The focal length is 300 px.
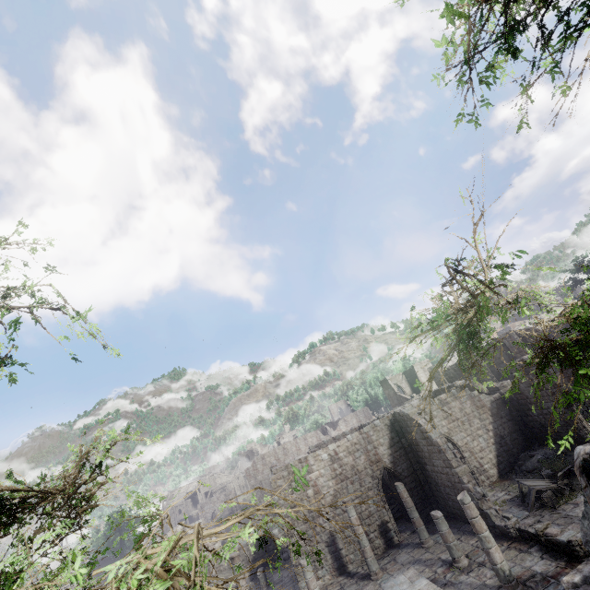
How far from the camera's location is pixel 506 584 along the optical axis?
439 inches

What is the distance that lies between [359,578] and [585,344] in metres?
22.5

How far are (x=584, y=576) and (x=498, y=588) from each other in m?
11.7

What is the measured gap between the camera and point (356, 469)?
21.3 m

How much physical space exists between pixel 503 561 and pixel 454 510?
789cm

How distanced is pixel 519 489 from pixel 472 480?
348 centimetres

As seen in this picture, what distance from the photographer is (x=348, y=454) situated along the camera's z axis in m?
21.7

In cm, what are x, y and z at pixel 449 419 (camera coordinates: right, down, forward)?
(1220, 987, 2331)

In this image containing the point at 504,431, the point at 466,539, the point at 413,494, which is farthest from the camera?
the point at 504,431

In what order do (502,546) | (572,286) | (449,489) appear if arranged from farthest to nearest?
(572,286) → (449,489) → (502,546)

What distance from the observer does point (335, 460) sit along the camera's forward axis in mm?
21453

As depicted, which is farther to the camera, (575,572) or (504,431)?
(504,431)

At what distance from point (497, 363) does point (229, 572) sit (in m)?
32.6

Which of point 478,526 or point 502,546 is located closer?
point 478,526

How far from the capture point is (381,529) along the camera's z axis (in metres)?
19.7

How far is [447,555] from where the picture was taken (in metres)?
15.5

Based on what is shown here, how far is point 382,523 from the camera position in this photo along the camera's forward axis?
1986 cm

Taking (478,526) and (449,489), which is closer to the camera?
(478,526)

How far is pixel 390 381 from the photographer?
149ft

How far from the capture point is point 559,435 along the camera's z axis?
2083 cm

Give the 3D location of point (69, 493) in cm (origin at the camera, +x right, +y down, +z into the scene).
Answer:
(-316, 279, 414)

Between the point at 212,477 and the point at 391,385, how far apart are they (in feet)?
186

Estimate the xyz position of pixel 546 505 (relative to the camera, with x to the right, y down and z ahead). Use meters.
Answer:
(13.49, 11.31, 15.84)
